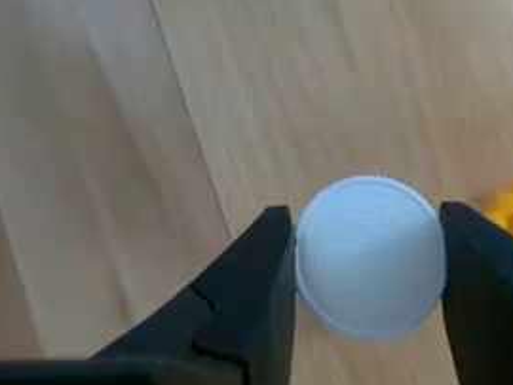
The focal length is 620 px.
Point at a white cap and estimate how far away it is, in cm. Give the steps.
Position in the image: (371, 247)
Edges: (371, 177), (371, 338)
Size in pixels = 338 - 177 = 161 px
Actual size ~ 2.6 cm
Depth = focal length * actual size / size in pixels = 620 * 2.6 / 161 = 10.0 cm
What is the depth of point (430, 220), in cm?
10.0
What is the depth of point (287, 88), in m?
0.175
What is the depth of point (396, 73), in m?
0.179
